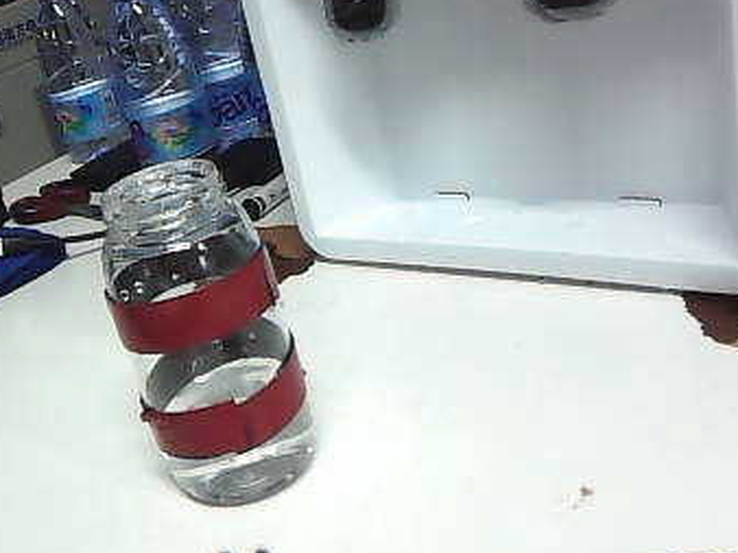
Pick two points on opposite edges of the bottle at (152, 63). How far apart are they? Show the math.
True span ≈ 6.2 cm
Edges: (114, 76), (189, 51)
Apparent span = √((189 - 114)² + (76 - 51)²) = 79 px
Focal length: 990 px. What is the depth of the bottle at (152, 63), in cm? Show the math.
Depth = focal length × true span / apparent span = 990 × 6.2 / 79 = 77.7 cm
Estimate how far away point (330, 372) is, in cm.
47.0
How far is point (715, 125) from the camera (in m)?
0.437
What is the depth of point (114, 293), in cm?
37.3
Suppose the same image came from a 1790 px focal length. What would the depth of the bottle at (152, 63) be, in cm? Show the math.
Depth = focal length × true span / apparent span = 1790 × 6.2 / 79 = 140.5 cm
